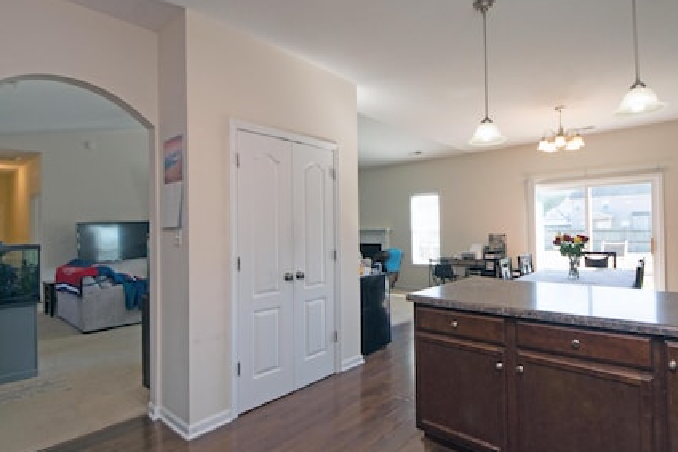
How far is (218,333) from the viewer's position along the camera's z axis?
288cm

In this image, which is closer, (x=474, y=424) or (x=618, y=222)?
(x=474, y=424)

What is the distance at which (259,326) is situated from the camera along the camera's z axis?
310cm

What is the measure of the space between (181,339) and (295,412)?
926mm

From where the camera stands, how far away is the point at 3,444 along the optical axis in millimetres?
2854

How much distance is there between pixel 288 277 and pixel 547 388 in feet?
6.75

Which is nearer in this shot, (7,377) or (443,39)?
(443,39)

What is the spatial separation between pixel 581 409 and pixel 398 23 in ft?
8.25

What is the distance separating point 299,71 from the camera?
3305mm

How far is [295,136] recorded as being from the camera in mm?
3283

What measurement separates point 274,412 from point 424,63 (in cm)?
296

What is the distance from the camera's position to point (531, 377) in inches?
71.2

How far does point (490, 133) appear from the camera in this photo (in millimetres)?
2620

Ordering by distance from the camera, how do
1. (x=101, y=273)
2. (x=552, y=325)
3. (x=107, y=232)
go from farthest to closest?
1. (x=107, y=232)
2. (x=101, y=273)
3. (x=552, y=325)

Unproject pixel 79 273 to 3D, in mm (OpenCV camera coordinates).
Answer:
(-3444, 628, 6205)

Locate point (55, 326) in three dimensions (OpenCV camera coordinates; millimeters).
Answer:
(-3789, 1360, 6339)

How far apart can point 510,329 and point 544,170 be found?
502 cm

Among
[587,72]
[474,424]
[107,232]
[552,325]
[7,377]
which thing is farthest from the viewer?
[107,232]

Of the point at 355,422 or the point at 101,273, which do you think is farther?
the point at 101,273

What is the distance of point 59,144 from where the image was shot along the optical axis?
8187 mm

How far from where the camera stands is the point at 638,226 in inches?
198

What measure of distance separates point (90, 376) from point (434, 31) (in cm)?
417

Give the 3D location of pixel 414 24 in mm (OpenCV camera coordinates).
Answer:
(542, -1397, 2621)
